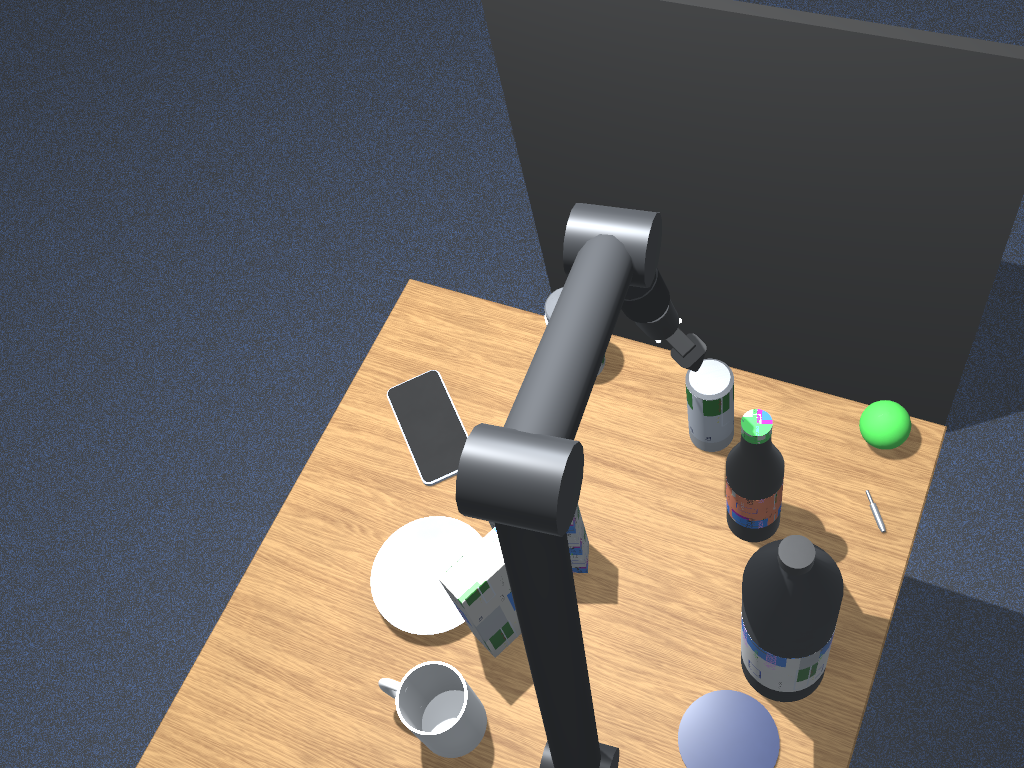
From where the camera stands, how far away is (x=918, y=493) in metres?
1.259

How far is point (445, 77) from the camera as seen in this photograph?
2647 millimetres

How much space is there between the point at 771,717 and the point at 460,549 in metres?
0.395

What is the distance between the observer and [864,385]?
6.384 ft

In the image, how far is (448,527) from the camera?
1316 millimetres

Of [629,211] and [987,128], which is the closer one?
[629,211]

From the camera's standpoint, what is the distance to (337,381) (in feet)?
7.402

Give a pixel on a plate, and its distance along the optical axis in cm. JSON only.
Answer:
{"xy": [417, 574], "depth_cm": 130.8}

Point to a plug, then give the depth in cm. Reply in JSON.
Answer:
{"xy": [876, 513], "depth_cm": 124.8}

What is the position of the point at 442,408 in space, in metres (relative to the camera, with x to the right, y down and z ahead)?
(-0.088, 0.031, 1.413)

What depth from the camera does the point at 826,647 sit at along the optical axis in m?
1.050

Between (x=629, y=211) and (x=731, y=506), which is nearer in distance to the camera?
(x=629, y=211)

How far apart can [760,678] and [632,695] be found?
0.146m

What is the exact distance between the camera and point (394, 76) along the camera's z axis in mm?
2679

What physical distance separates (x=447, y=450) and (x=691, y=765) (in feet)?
1.543

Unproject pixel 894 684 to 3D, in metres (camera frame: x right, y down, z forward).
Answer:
(0.610, 0.479, 1.776)

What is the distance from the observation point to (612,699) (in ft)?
3.938

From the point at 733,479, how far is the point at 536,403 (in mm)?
538

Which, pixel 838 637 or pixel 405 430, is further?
pixel 405 430
